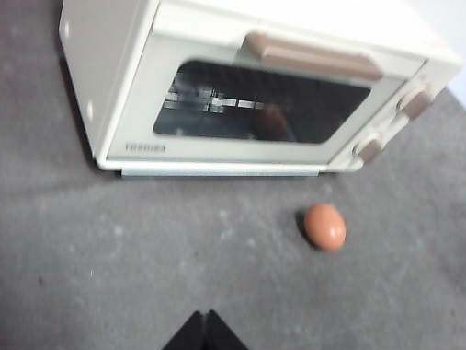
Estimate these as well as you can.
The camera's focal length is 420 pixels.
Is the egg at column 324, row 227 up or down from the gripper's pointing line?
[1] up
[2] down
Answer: 2
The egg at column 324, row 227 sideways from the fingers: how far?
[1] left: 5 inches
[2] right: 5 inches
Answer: 2
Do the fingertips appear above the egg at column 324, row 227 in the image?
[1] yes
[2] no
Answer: 2
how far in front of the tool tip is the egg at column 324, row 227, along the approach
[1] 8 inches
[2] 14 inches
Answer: 2
